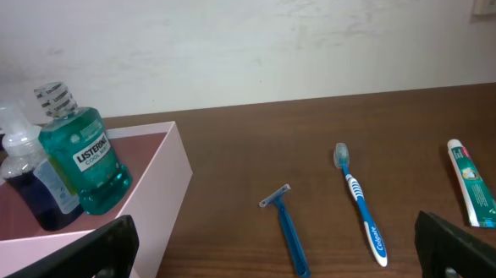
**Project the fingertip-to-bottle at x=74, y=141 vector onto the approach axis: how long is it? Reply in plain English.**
Approximately 22 centimeters.

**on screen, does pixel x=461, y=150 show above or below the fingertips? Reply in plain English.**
Pixel x=461, y=150 appears above the fingertips in the picture.

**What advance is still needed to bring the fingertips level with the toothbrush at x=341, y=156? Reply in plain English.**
Something like 26 centimeters.

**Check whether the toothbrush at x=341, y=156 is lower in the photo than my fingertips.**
No.

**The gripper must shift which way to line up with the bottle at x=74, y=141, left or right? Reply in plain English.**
Left, that's it.

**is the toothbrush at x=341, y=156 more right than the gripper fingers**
Yes

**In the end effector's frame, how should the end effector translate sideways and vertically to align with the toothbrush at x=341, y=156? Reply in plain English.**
It's 10 centimeters to the right and 12 centimeters down in the gripper's frame.

